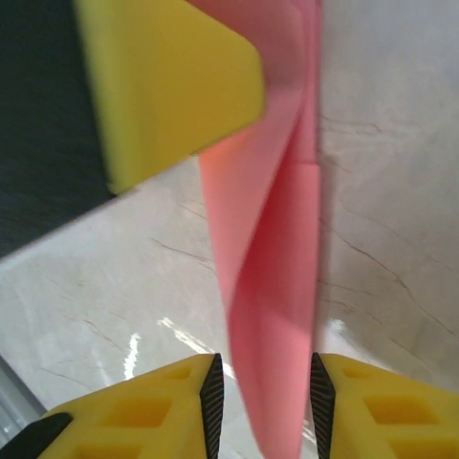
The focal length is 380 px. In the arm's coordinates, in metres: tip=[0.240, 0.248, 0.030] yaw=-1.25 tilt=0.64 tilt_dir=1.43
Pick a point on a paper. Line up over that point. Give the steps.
Paper: pixel (261, 172)
Going straight down, the gripper lands at: (307, 338)
Gap right in the image ≈ -0.015 m
Gap up in the image ≈ 0.047 m
Image right, in the arm's axes = (cos(yaw), sin(yaw)) = (cos(-1.25), sin(-1.25)) = (0.315, -0.949)
Image up, in the arm's axes = (-sin(yaw), cos(yaw)) = (0.949, 0.315)
Move = gap right · image right + gap up · image up = -0.015 · (0.315, -0.949) + 0.047 · (0.949, 0.315) = (0.040, 0.029) m
Goal = tip + move = (0.240, 0.248) + (0.040, 0.029) = (0.280, 0.277) m
Distance to move = √(0.040² + 0.029²) = 0.049 m
Lined up before the move (within 0.02 m)? 0.049 ≥ 0.02, so no
